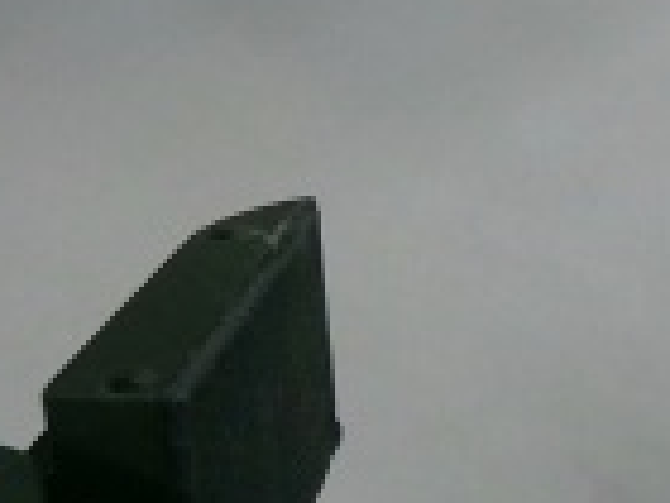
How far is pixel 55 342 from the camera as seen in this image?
0.713 ft

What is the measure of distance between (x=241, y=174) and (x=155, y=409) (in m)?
0.161

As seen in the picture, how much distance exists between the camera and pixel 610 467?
16.2cm

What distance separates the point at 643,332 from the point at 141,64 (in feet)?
0.487

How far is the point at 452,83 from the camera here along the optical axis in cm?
23.4

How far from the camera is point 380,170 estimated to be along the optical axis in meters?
0.223

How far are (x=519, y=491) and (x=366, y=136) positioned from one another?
94 millimetres

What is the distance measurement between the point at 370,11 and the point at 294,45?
0.020 m

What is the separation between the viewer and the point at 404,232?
0.688ft

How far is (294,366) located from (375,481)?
0.083 m

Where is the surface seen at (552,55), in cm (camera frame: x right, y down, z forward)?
(4.9, -4.4, 23.2)

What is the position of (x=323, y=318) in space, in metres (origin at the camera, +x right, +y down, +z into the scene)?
(-0.001, 0.007, 0.107)

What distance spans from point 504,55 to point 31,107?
0.374ft

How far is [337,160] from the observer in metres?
0.228

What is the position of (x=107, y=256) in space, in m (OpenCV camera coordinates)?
(-0.045, 0.001, 0.229)

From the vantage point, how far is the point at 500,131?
220mm

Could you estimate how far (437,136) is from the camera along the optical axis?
8.86 inches

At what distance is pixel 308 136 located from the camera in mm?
236
